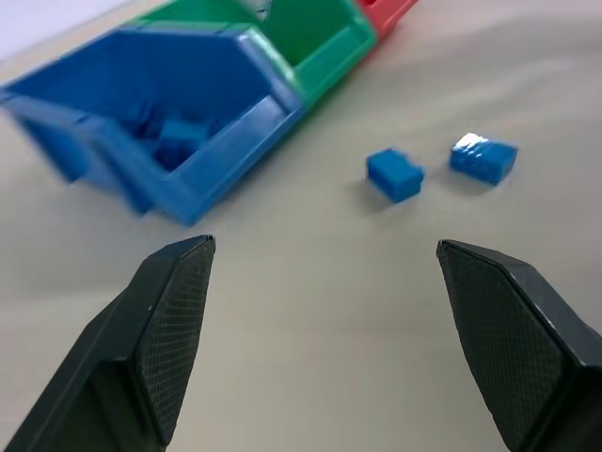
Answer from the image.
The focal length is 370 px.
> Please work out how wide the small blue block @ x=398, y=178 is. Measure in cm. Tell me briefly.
Width-wise, the small blue block @ x=398, y=178 comes in at 2.5 cm.
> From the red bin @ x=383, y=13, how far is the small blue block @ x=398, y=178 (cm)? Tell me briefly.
distance from the red bin @ x=383, y=13 to the small blue block @ x=398, y=178 is roughly 19.9 cm
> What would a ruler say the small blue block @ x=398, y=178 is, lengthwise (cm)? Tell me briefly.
Tip to tip, the small blue block @ x=398, y=178 measures about 3.6 cm.
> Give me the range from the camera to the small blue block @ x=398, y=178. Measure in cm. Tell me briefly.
Looking through the camera, the small blue block @ x=398, y=178 is about 21.7 cm away.
